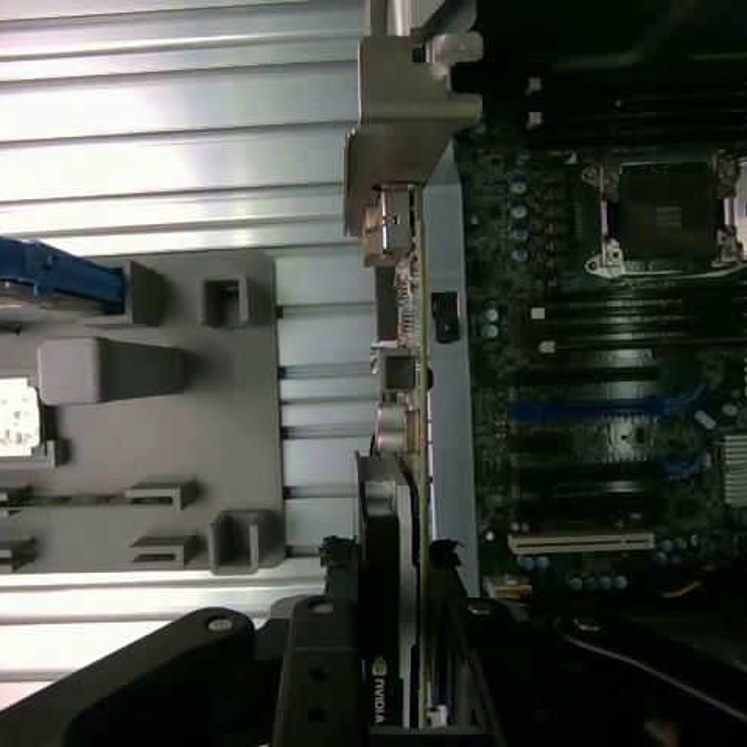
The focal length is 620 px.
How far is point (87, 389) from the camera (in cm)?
26.1
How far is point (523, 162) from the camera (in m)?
0.375
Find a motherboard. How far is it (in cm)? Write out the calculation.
Position in the image: (663, 280)
Edges: (654, 91), (677, 592)
Span in the image = √((677 - 654)² + (592 - 91)²) = 502 px
Physical span ≈ 30.2 cm
Distance from the camera = focal length × physical span / span in the image = 620 × 30.2 / 502 = 37.3 cm
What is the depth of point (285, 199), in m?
0.401
